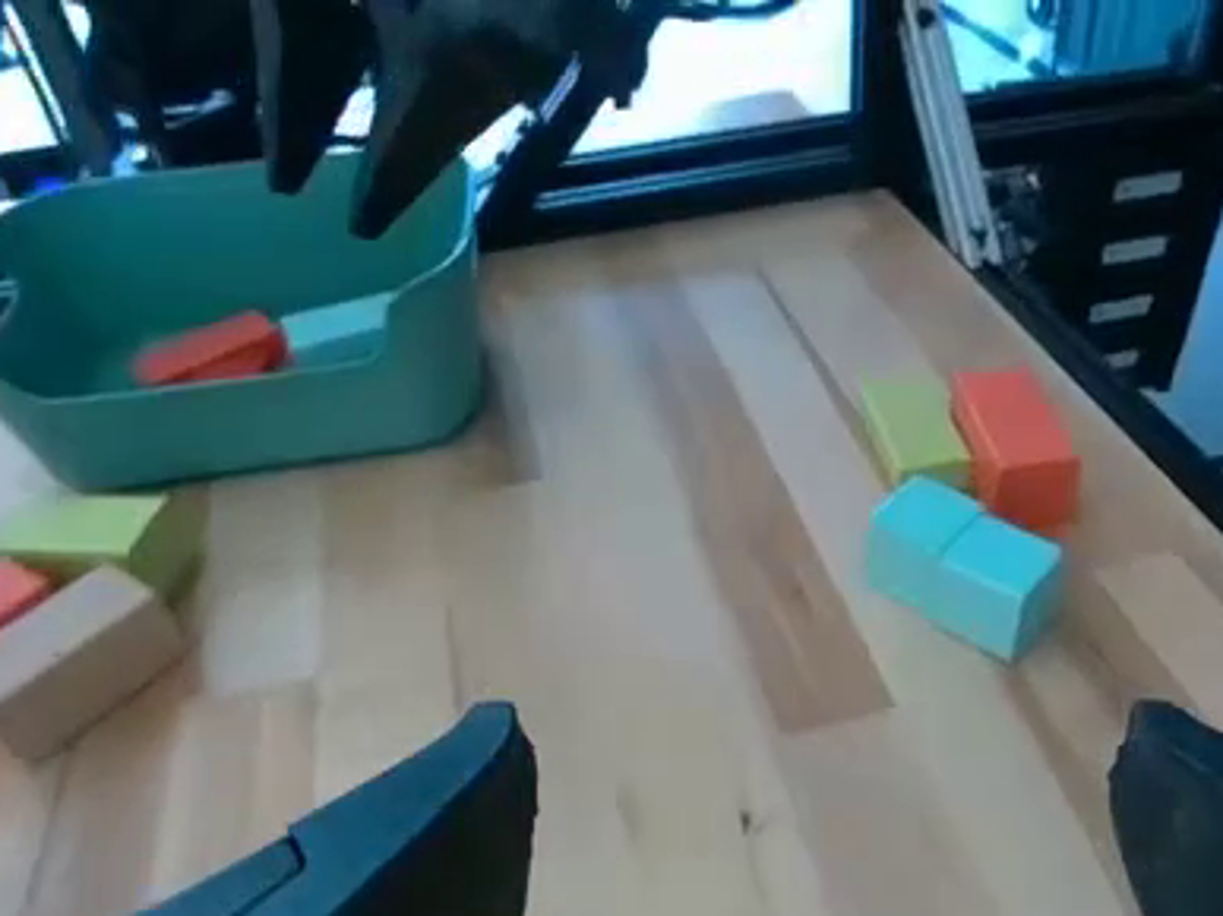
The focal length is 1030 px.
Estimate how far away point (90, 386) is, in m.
0.47
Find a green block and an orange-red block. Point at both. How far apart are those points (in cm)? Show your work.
Green block: at (74, 535), depth ~ 35.7 cm
Orange-red block: at (1009, 421), depth ~ 38.0 cm
Gap in the image plane ~ 33.7 cm
Depth gap = 38.0 - 35.7 = 2.3 cm
Straight-line distance = sqrt(gap in the image plane**2 + depth gap**2) = sqrt(33.7**2 + 2.3**2) = 33.8 cm
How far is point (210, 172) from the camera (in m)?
0.47
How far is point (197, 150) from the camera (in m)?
0.50
